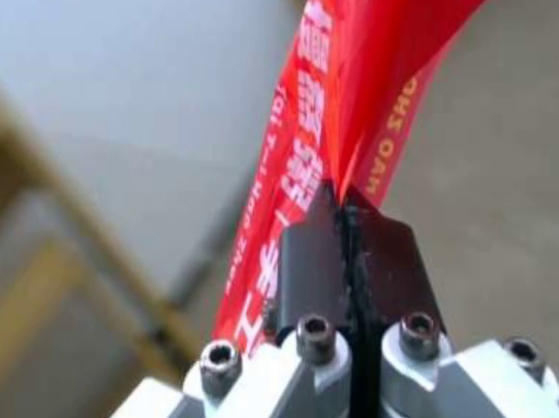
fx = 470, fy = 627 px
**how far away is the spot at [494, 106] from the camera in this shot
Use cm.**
105.5 centimetres.

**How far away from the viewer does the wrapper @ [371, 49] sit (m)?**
0.132 metres.

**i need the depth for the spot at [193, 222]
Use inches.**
68.6 inches.

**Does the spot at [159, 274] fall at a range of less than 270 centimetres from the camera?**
Yes.

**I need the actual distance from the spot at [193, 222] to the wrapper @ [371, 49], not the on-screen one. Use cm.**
164.8 centimetres.

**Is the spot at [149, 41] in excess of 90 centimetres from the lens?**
Yes.

